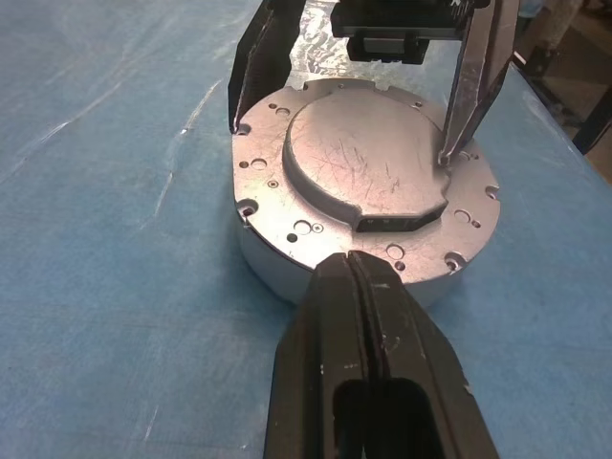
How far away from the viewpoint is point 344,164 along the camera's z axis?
0.399 ft

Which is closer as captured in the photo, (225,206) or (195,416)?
(195,416)

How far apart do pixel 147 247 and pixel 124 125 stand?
3.63 inches

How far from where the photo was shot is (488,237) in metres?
0.119

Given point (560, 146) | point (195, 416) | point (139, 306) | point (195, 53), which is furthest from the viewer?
point (195, 53)

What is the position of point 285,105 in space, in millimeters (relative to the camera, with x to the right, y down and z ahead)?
(-8, -49, 142)

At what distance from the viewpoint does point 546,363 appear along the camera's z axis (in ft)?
0.404

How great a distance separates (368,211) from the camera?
0.367 ft

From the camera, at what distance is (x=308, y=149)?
4.87 inches

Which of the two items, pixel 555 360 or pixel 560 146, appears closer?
pixel 555 360

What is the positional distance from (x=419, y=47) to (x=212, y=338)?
15.1 centimetres

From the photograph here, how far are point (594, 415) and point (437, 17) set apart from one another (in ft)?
0.512

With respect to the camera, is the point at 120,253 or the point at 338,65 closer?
the point at 120,253

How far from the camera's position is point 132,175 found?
17.4 centimetres

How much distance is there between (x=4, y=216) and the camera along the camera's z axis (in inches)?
5.88

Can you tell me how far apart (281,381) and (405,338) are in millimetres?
22

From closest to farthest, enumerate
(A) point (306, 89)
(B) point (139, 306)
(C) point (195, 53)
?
(B) point (139, 306) → (A) point (306, 89) → (C) point (195, 53)

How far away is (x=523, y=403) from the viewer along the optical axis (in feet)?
0.373

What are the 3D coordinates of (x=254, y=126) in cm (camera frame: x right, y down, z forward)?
(-1.9, -3.8, 13.4)

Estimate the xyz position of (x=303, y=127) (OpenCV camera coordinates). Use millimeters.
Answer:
(-1, -37, 130)

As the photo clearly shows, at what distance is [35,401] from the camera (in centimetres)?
10.5

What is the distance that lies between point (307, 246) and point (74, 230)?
10.0 centimetres

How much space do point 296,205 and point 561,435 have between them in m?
0.103
